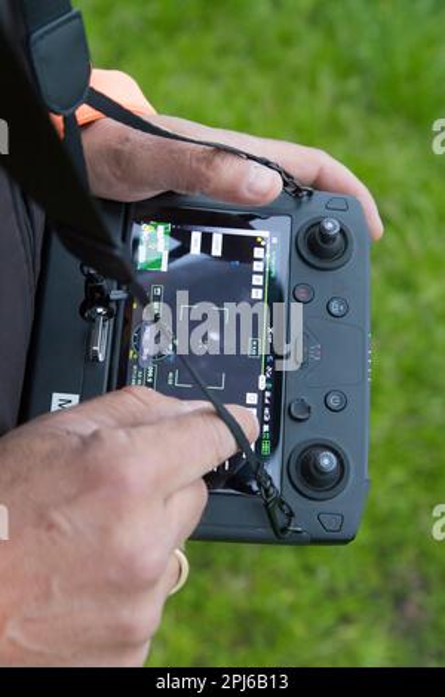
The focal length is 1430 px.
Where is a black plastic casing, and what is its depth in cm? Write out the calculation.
Pixel: (307, 384)
Edge pixels: (43, 275), (367, 420)
Span in the image = √((367 − 43)² + (420 − 275)²) = 355 px
True span ≈ 17.5 cm
Depth = focal length × true span ÷ span in the image = 1430 × 17.5 ÷ 355 = 70.5 cm
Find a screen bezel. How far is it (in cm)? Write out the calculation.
Pixel: (281, 279)
Edge pixels: (206, 208), (251, 496)
Span in the image = √((251 − 206)² + (496 − 208)²) = 291 px
True span ≈ 14.7 cm
Depth = focal length × true span ÷ span in the image = 1430 × 14.7 ÷ 291 = 72.2 cm
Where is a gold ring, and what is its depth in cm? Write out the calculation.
Pixel: (181, 571)
Edge pixels: (177, 592), (183, 552)
Span in the image = √((183 − 177)² + (592 − 552)²) = 40 px
True span ≈ 1.8 cm
Depth = focal length × true span ÷ span in the image = 1430 × 1.8 ÷ 40 = 64.3 cm
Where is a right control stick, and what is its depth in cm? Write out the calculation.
Pixel: (327, 239)
Edge pixels: (325, 258), (328, 218)
Span in the image = √((328 − 325)² + (258 − 218)²) = 40 px
True span ≈ 2.0 cm
Depth = focal length × true span ÷ span in the image = 1430 × 2.0 ÷ 40 = 71.5 cm
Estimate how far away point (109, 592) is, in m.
0.58
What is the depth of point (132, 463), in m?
0.58
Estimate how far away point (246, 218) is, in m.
0.72
